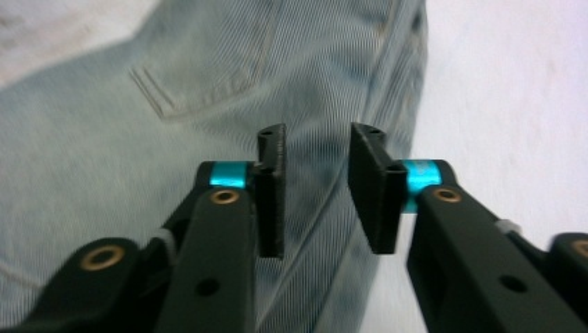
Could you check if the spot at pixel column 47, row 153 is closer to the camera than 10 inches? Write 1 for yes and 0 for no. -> 1
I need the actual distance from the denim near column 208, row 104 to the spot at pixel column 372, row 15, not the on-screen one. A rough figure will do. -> approx. 4 inches
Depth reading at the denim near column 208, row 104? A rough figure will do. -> approx. 6 inches
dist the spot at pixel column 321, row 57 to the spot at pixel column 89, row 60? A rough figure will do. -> approx. 6 inches
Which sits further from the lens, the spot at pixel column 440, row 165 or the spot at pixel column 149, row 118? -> the spot at pixel column 149, row 118
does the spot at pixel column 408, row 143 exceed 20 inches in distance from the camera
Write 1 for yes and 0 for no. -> 0
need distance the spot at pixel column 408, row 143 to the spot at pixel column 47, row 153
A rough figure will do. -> approx. 7 inches
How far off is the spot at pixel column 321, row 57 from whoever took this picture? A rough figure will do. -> approx. 6 inches
